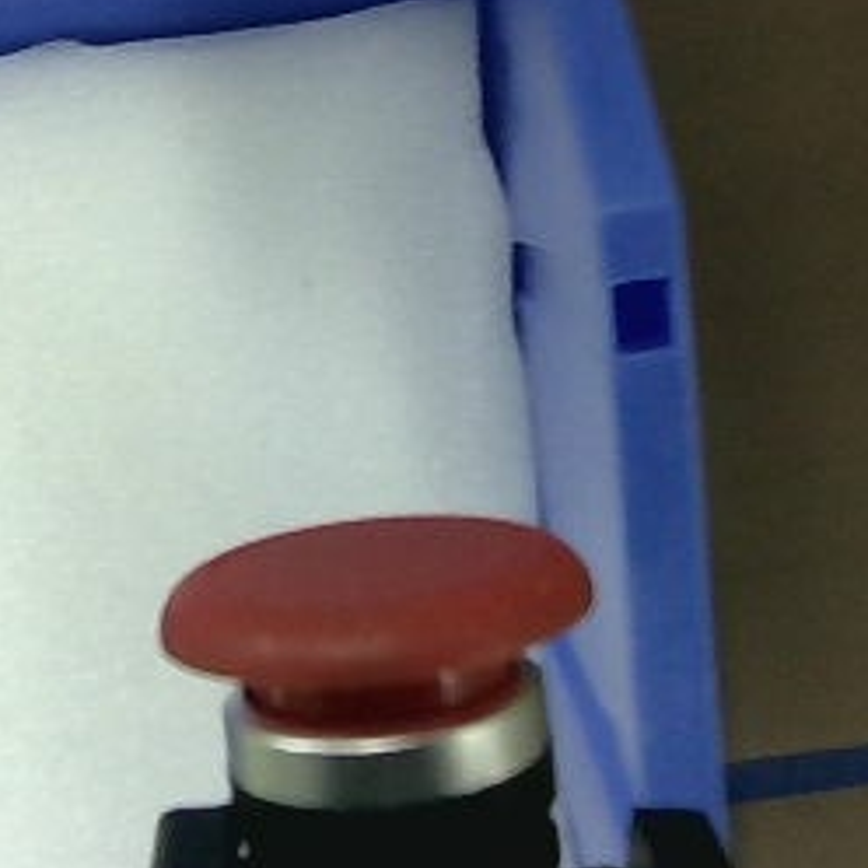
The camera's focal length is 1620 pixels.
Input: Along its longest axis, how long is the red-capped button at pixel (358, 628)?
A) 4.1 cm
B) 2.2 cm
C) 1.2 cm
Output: A
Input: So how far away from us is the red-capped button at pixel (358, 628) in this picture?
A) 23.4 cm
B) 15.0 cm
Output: B
